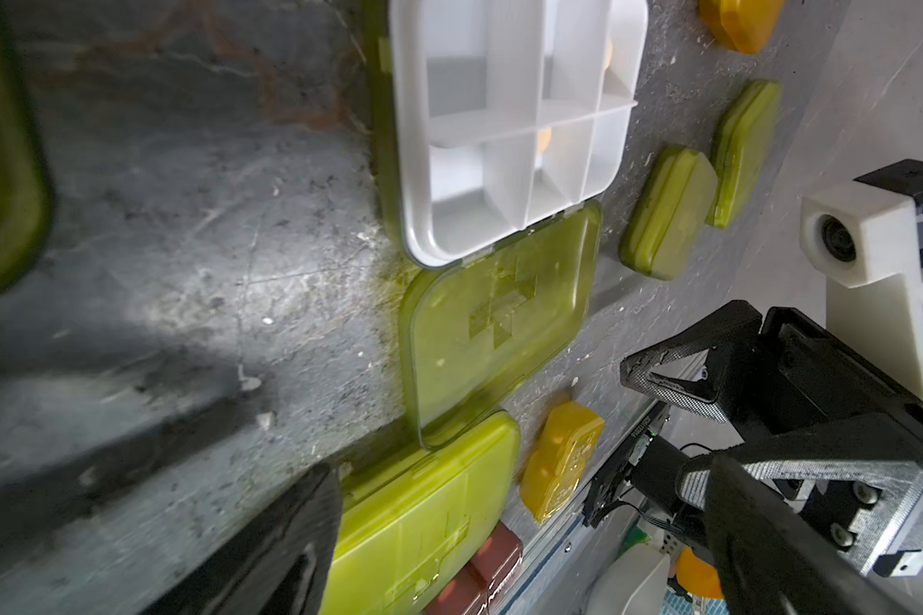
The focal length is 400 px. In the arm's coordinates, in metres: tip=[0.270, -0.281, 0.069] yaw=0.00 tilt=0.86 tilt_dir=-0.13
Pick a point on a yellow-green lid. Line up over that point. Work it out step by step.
Yellow-green lid: at (674, 207)
Spot straight below the gripper: (398, 376)
Gap right in the image ≈ 0.160 m
Gap up in the image ≈ 0.001 m
Image right, in the arm's axes = (cos(yaw), sin(yaw)) = (cos(0.00), sin(0.00)) = (1.000, 0.000)
Image up, in the arm's axes = (-sin(yaw), cos(yaw)) = (0.000, 1.000)
Move = gap right × image right + gap up × image up = 0.160 × (1.000, 0.000) + 0.001 × (0.000, 1.000) = (0.160, 0.001) m
Target = tip + move = (0.270, -0.281) + (0.160, 0.001) = (0.430, -0.280) m
Length of the move = √(0.160² + 0.001²) = 0.160 m
Lined up to begin with (within 0.02 m)? 0.160 ≥ 0.02, so no
